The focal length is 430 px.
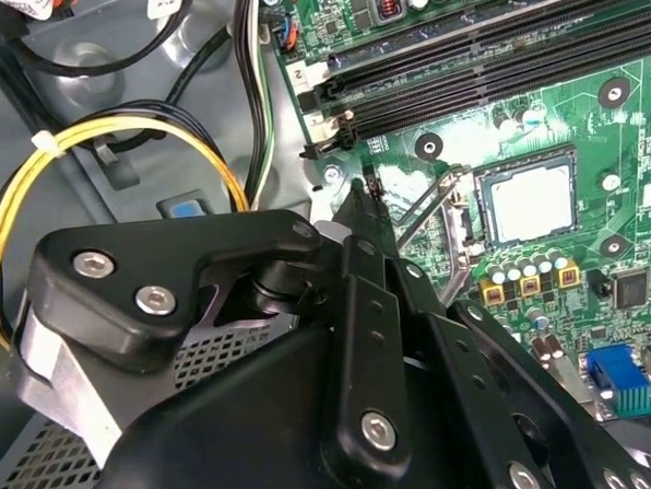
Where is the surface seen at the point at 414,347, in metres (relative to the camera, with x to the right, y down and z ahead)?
(0.021, 0.025, 0.103)

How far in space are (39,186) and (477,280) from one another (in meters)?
0.204

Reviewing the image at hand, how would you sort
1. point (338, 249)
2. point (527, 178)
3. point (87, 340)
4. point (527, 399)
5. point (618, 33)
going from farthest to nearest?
point (527, 178), point (618, 33), point (338, 249), point (527, 399), point (87, 340)

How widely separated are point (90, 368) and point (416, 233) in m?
0.163

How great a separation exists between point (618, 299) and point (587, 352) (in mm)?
39

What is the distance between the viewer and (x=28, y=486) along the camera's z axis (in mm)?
111

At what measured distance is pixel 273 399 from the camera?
69 millimetres

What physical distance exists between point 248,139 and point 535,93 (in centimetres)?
12.3

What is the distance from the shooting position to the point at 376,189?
189mm

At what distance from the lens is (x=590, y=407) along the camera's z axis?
215 millimetres

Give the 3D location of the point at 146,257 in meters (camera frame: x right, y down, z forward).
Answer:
(-0.033, 0.002, 0.081)

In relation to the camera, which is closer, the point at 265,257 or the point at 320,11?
the point at 265,257

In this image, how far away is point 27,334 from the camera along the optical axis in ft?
0.244

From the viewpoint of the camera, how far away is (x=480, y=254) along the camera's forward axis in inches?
8.24

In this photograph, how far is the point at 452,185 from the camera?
19.1 cm

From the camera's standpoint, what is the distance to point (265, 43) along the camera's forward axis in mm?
166

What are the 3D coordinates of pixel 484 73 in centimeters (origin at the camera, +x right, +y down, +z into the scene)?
(6.1, -6.6, 16.6)

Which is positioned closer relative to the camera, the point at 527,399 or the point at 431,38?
the point at 527,399

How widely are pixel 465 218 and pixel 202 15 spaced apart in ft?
0.464

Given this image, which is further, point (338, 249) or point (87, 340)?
point (338, 249)

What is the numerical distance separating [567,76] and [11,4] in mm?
184

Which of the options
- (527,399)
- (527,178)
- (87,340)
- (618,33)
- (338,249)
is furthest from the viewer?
(527,178)

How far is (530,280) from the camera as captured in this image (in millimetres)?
210
